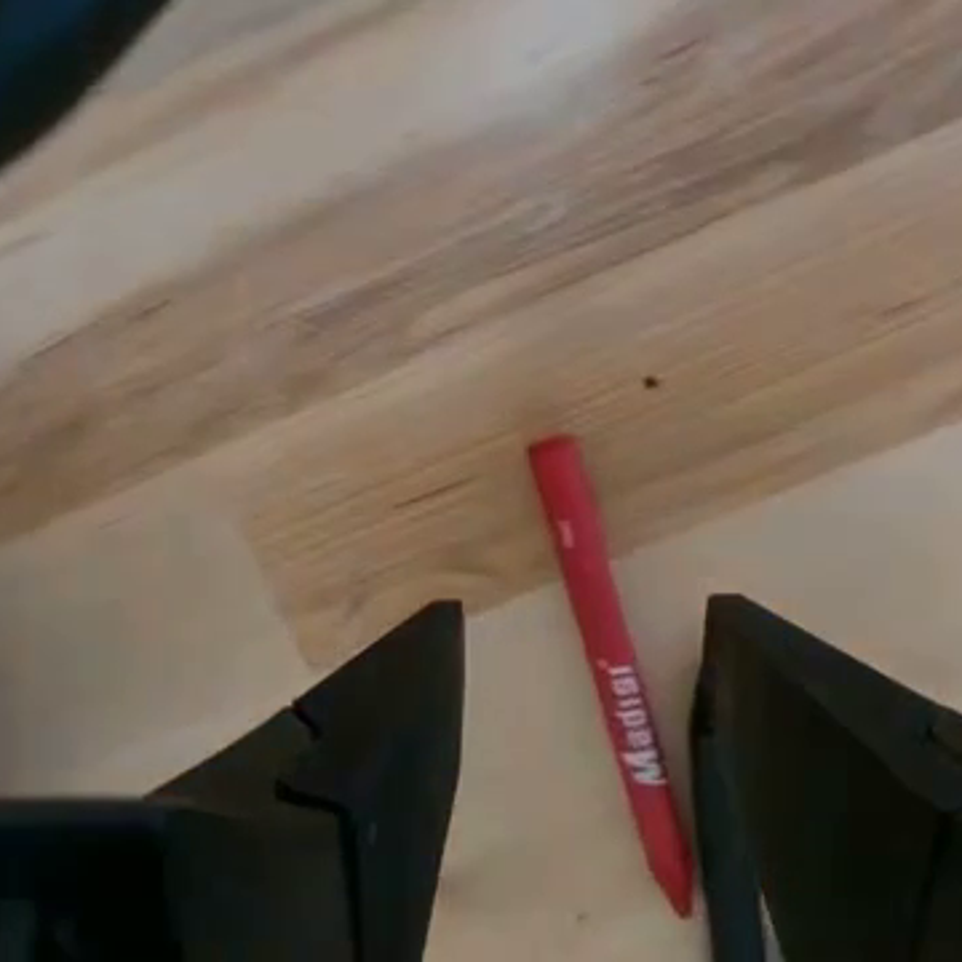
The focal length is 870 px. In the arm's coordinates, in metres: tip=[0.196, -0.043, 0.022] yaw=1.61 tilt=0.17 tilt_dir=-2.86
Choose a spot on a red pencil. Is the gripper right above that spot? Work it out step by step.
Red pencil: at (610, 677)
Going straight down, the gripper lands at: (582, 570)
Gap right in the image: about 0.005 m
Gap up in the image: about -0.019 m
Image right, in the arm's axes = (cos(yaw), sin(yaw)) = (cos(1.61), sin(1.61)) = (-0.039, 0.999)
Image up, in the arm's axes = (-sin(yaw), cos(yaw)) = (-0.999, -0.039)
Move = gap right * image right + gap up * image up = 0.005 * (-0.039, 0.999) + (-0.019) * (-0.999, -0.039) = (0.019, 0.006) m
Target = tip + move = (0.196, -0.043) + (0.019, 0.006) = (0.215, -0.037) m
Length of the move = sqrt(0.019^2 + 0.006^2) = 0.01992 m
Lined up (within 0.02 m)? 0.01992 < 0.02, so yes
